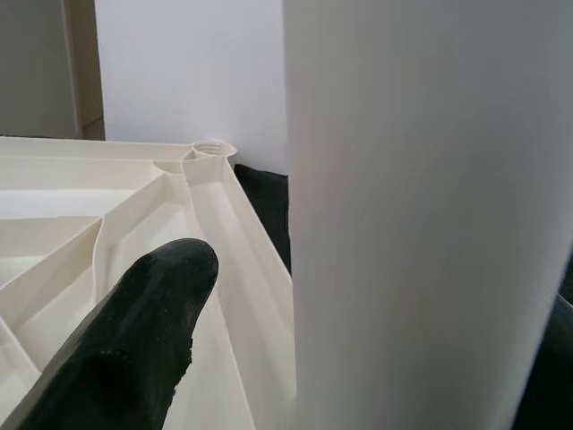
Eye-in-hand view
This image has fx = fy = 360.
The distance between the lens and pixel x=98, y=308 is 6.9 cm.
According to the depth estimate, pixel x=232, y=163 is 48.6 cm from the camera.
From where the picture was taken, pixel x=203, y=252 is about 9.4 cm away.
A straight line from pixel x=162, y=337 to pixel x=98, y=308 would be 1.5 cm long.
